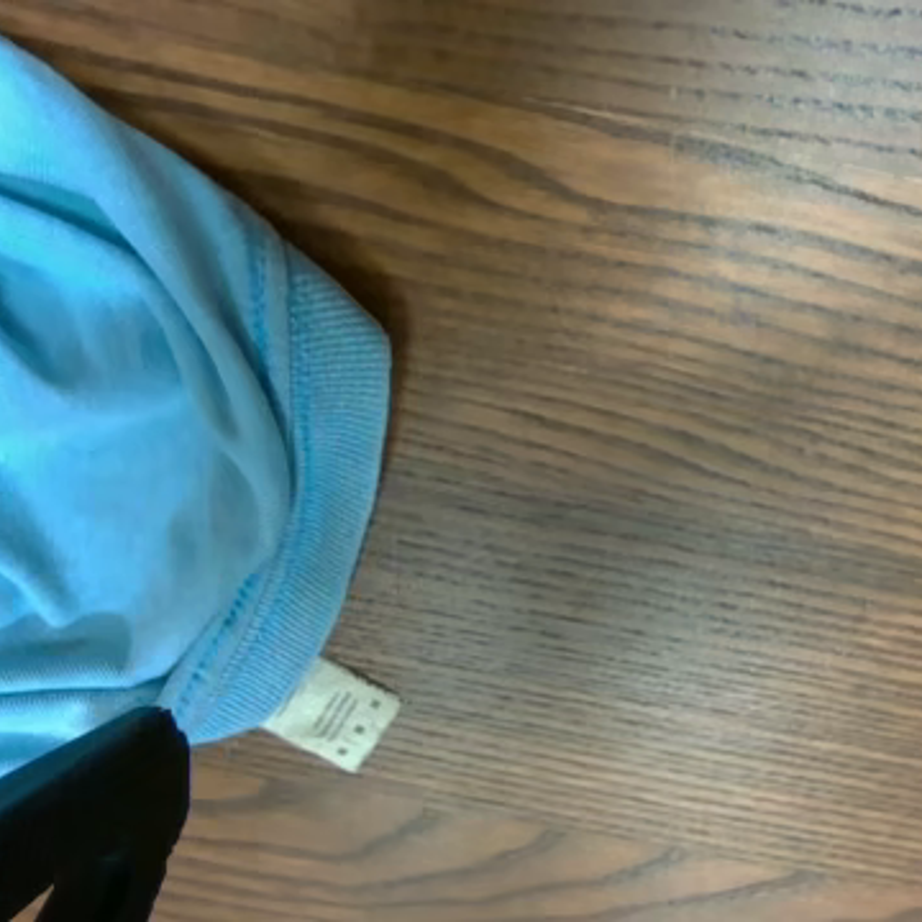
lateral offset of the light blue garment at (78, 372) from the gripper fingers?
Should be 9.5 cm left.
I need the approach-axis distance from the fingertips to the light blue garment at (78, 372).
Roughly 7.7 cm ahead of the tips.
